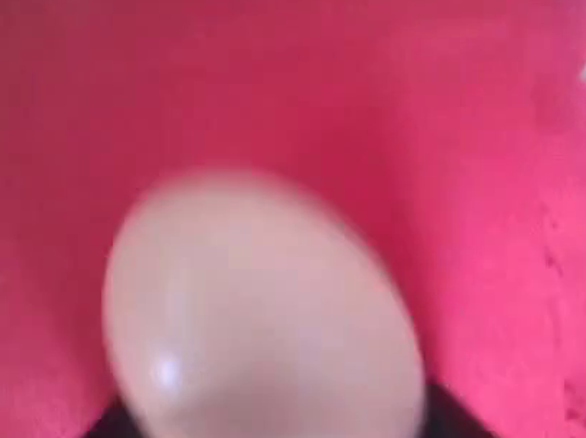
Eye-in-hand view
Prompt: From this vantage point, how far off is the spot at pixel x=203, y=336? Report lengths in m.
Response: About 0.108 metres.

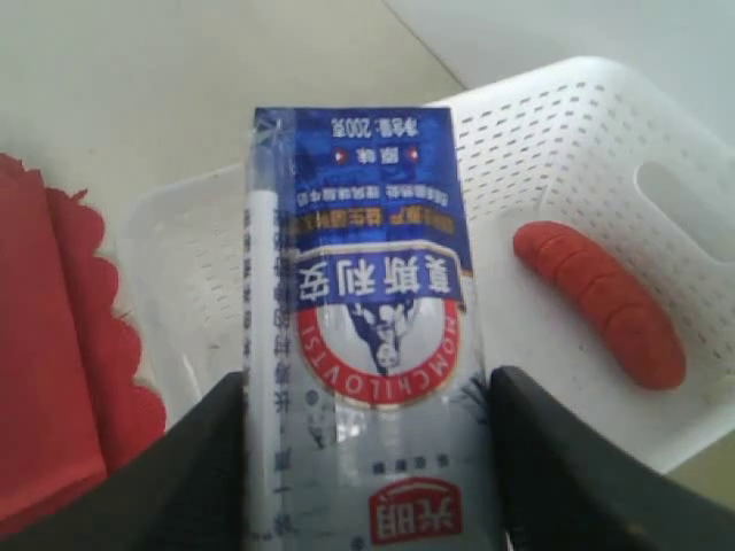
Prompt: From this vantage point, how far off is the spot at pixel x=656, y=435? Report lengths in m.
Response: About 0.240 metres.

